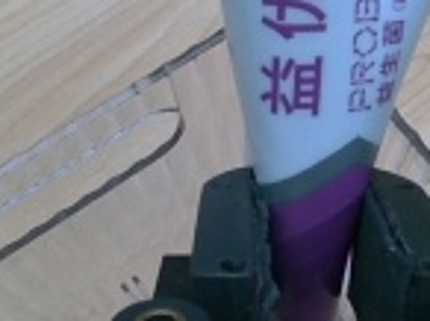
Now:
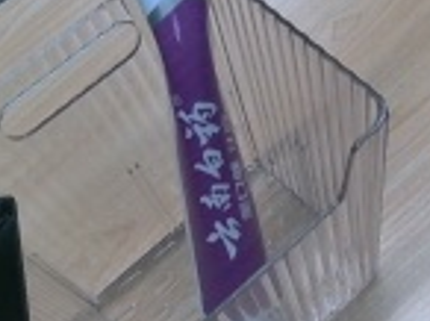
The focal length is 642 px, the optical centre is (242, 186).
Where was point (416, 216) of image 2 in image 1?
out of view
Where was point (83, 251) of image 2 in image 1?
out of view
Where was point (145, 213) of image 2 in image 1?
out of view
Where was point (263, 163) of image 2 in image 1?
hidden
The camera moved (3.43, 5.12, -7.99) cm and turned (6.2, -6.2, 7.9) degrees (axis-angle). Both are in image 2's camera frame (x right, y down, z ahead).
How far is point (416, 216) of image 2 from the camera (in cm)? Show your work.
Same point in image 1: out of view, so can't triangulate
Depth ≈ 26.2 cm
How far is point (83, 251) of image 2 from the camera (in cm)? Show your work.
Same point in image 1: out of view, so can't triangulate
Depth ≈ 25.3 cm
